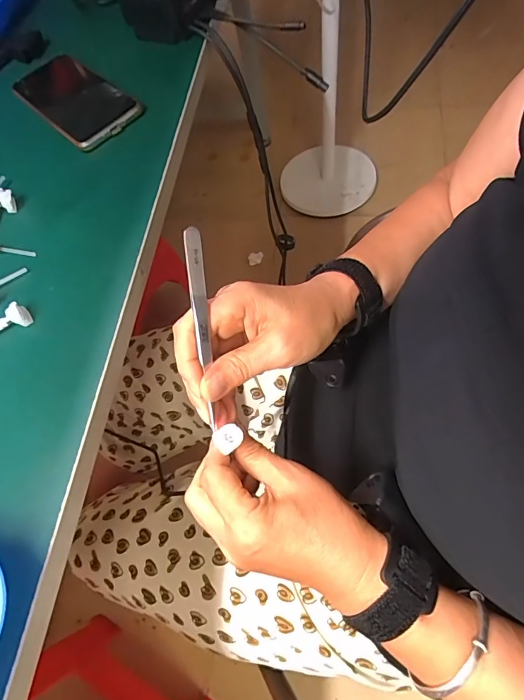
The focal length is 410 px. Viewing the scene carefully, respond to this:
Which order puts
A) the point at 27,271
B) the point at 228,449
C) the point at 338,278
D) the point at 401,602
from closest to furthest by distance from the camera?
the point at 401,602
the point at 228,449
the point at 338,278
the point at 27,271

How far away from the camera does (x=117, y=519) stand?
497 millimetres

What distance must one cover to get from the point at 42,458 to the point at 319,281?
0.747ft

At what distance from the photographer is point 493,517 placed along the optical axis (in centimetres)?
23.8

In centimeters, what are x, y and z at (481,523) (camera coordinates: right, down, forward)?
(13.1, 10.3, 24.6)

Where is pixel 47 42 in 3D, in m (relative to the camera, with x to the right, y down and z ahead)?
(-0.252, -0.361, 0.484)

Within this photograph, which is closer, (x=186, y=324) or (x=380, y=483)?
(x=186, y=324)

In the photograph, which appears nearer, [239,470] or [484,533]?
[484,533]

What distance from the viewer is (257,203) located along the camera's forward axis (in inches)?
54.08

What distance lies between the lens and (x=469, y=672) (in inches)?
8.87

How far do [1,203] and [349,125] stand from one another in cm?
122.3

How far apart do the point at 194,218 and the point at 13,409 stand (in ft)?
3.67

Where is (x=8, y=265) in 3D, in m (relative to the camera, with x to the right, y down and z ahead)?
(-0.215, -0.072, 0.350)

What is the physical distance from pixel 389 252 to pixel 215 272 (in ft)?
3.54

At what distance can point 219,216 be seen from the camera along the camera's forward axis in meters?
1.34

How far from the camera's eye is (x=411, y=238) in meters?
0.34

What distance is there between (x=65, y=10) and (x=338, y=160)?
0.93 m

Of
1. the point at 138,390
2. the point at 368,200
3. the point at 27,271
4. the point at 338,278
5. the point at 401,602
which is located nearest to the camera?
the point at 401,602

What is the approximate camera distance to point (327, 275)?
0.31 meters

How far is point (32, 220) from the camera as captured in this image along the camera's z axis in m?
0.38

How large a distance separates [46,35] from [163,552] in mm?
610

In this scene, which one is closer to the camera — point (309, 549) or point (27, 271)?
point (309, 549)

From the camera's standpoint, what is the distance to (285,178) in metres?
1.21
